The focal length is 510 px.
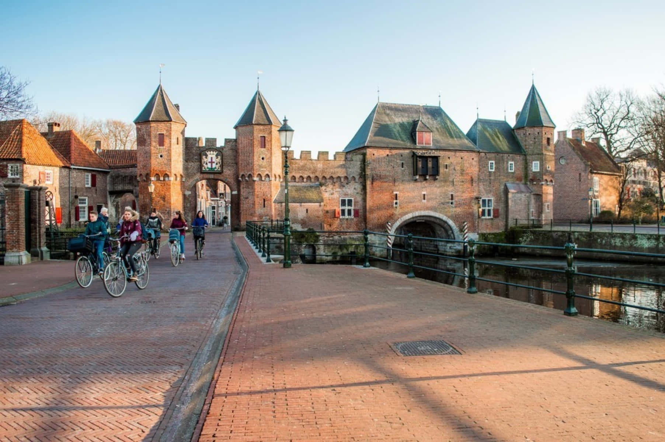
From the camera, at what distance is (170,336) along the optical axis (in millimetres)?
6016

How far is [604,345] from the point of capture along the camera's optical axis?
17.5ft

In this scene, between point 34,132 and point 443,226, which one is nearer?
point 34,132

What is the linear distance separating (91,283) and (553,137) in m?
43.0

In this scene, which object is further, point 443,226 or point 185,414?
point 443,226

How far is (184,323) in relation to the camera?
668 cm

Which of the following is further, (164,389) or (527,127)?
(527,127)

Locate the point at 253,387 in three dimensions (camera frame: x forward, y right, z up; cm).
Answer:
(415, -64, -135)

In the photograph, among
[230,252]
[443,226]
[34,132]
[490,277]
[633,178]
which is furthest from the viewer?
[633,178]

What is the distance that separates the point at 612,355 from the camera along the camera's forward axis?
4.91 m

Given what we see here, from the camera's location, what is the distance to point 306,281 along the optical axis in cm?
1058

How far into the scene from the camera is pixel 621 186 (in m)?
52.1

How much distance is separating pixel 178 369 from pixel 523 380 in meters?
3.05

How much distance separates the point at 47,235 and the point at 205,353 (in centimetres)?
1422

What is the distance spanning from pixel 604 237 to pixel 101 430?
35089mm

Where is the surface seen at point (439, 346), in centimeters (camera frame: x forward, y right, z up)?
(536, 112, -131)

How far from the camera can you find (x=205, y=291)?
947cm

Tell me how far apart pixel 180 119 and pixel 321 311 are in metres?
34.3

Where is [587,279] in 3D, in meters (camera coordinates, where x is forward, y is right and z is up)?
(24.52, 12.25, -2.79)

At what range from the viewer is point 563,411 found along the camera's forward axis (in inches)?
141

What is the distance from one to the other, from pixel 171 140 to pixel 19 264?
24.3 m

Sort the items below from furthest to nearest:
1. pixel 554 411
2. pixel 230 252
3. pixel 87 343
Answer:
pixel 230 252
pixel 87 343
pixel 554 411

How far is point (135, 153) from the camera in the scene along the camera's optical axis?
154 ft
